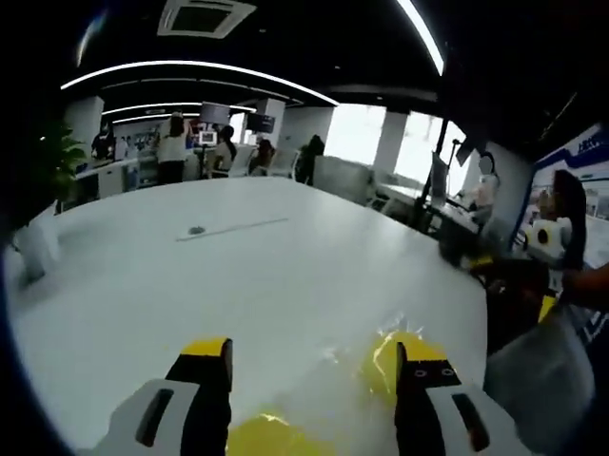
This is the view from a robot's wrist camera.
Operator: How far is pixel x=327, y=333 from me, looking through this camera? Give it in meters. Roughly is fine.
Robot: around 0.23 m
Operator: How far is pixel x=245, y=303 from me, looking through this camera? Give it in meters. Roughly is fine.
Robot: around 0.25 m
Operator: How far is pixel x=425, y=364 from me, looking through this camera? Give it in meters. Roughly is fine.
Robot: around 0.07 m
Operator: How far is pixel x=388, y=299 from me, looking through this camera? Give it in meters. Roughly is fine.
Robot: around 0.32 m
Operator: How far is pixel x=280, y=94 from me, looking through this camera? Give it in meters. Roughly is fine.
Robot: around 4.47 m
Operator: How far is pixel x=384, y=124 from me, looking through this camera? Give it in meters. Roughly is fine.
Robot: around 4.06 m
